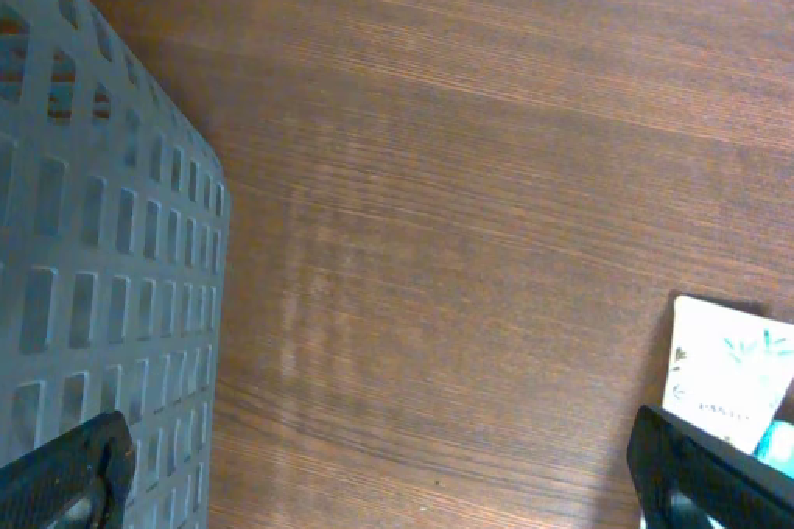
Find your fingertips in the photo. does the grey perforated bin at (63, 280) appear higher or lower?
Higher
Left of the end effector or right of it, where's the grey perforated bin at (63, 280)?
Left
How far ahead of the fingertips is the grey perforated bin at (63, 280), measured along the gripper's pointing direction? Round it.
8 cm
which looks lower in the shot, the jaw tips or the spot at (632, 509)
The spot at (632, 509)
